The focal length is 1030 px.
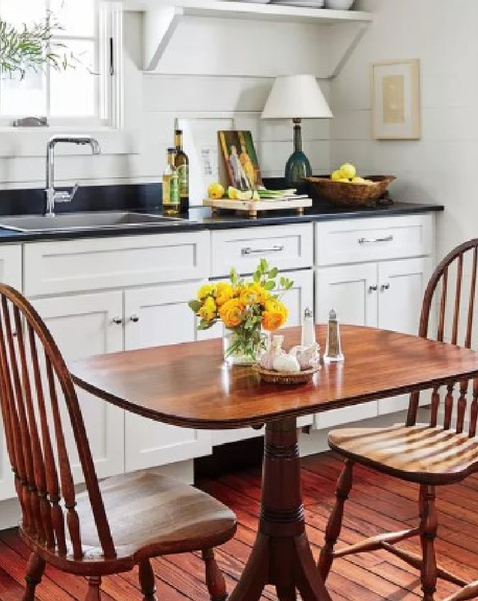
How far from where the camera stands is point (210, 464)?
155 inches

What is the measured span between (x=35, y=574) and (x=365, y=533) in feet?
4.81

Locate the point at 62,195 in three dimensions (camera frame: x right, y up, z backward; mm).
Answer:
(-667, 396, -3853)

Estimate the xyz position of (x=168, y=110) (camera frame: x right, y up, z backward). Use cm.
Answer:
(-29, 79, -425)

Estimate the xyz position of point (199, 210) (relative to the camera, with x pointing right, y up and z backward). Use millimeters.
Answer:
(-157, 363, -4114)

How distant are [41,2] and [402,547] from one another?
2.40 meters

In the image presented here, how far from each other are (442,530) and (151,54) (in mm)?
2114

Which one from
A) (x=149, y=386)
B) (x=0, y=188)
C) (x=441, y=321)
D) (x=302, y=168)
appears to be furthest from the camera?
(x=302, y=168)

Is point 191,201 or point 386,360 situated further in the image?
point 191,201

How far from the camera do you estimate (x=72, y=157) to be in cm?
398

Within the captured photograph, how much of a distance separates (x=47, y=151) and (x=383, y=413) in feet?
5.68

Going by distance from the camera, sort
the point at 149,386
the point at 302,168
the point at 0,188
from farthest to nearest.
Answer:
the point at 302,168 → the point at 0,188 → the point at 149,386

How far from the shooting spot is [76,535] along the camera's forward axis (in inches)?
74.1

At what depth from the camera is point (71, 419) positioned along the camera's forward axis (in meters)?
1.81

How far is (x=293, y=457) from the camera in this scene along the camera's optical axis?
234 cm

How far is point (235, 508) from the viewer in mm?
3565

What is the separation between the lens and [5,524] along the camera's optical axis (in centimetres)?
338

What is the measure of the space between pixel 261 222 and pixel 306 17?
1.15 meters

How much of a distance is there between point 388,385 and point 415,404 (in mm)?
846

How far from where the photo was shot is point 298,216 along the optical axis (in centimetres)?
390

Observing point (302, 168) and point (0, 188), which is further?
point (302, 168)

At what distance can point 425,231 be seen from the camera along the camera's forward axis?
14.2 feet

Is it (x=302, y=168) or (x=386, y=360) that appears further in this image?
(x=302, y=168)
